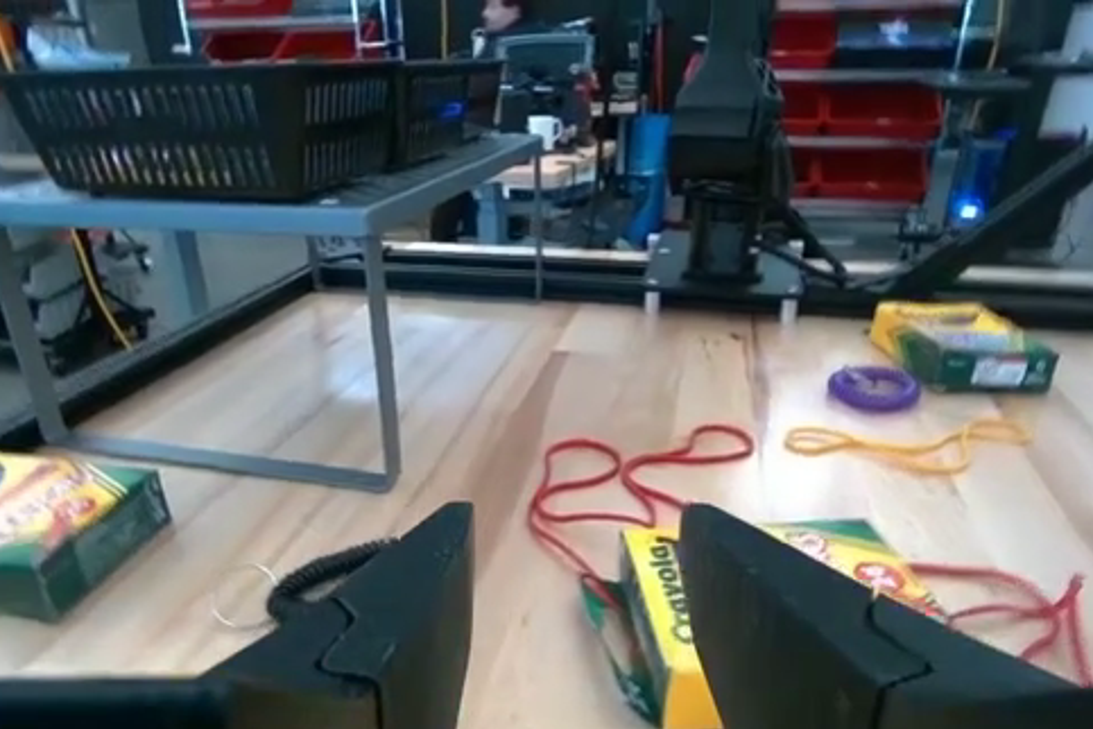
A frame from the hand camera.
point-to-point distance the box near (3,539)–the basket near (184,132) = 6.9 inches
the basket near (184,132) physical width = 2.1 inches
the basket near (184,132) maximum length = 6.2 inches
